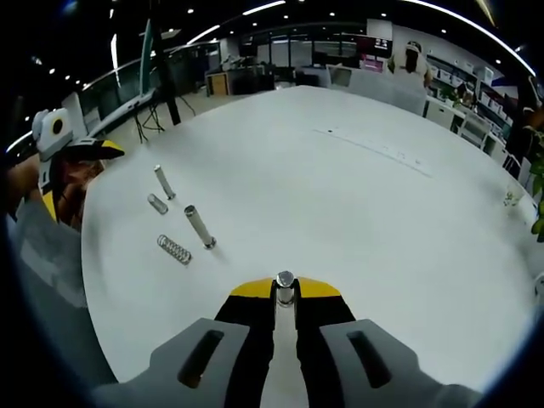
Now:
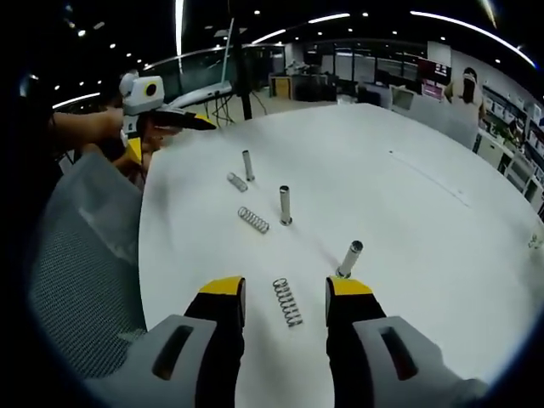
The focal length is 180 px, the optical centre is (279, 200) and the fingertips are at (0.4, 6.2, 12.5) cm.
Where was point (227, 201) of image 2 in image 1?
[149, 228]
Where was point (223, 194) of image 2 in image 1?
[146, 220]
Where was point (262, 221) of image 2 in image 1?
[182, 249]
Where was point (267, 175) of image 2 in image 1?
[188, 188]
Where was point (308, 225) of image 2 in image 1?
[236, 241]
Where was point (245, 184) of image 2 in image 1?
[164, 204]
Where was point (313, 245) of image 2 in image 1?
[243, 268]
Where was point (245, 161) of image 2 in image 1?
[159, 179]
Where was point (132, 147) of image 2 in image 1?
[45, 203]
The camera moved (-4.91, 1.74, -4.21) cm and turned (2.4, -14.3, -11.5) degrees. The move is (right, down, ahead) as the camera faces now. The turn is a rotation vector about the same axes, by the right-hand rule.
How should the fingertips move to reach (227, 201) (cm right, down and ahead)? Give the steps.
In image 1: (149, 228)
Lens distortion: too large to triangulate
Estimated depth ≈ 28.8 cm
Right of the camera ≈ -8.5 cm
Down from the camera ≈ 0.0 cm
From the fingertips = (right, down, depth) - fingertips = (-8.5, 0.0, 28.8) - (0.4, 6.2, 12.5) = (-8.9, -6.2, 16.3) cm
Between the fingers? no
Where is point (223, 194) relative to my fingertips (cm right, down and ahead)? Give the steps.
In image 1: (146, 220)
Lens distortion: too large to triangulate
Estimated depth ≈ 30.4 cm
Right of the camera ≈ -9.6 cm
Down from the camera ≈ -1.2 cm
From the fingertips = (right, down, depth) - fingertips = (-9.6, -1.2, 30.4) - (0.4, 6.2, 12.5) = (-10.0, -7.4, 17.9) cm
Between the fingers? no
